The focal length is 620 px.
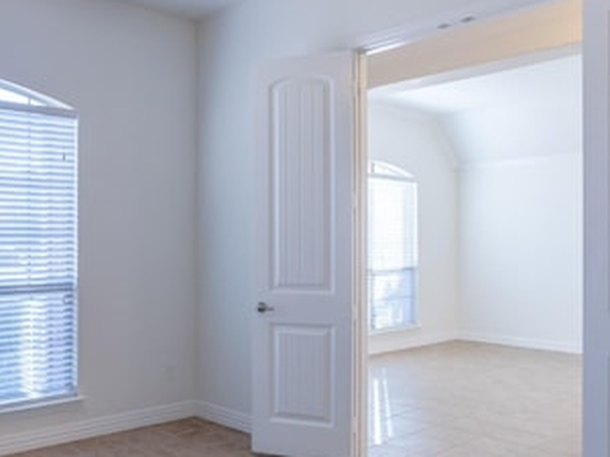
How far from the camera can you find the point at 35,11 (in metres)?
3.73

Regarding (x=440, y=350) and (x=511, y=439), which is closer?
(x=511, y=439)

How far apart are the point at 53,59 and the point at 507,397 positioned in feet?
15.0

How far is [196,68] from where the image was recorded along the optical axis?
15.5 feet

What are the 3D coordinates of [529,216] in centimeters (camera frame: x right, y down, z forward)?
(272, -14, 863)

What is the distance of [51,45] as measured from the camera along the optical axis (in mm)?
3807

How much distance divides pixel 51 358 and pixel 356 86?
2534mm

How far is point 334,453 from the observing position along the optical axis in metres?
3.68

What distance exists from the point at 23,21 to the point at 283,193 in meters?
1.95

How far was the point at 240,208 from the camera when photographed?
439 centimetres

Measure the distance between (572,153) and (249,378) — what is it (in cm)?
562

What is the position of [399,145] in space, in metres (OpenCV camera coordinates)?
(1.10, -1.03, 8.22)

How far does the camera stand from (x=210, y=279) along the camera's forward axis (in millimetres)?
4566

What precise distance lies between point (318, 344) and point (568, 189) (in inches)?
221

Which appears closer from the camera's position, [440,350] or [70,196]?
[70,196]

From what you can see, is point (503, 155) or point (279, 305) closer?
point (279, 305)

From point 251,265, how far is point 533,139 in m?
5.21

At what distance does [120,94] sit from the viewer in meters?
4.21

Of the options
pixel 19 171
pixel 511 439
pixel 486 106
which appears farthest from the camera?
pixel 486 106

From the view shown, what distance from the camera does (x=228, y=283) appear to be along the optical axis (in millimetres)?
4458

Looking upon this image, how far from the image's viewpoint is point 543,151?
8.41 m

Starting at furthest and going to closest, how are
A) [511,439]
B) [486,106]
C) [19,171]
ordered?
[486,106]
[511,439]
[19,171]

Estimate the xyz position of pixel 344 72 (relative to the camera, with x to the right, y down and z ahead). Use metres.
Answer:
(0.20, -0.90, 3.74)
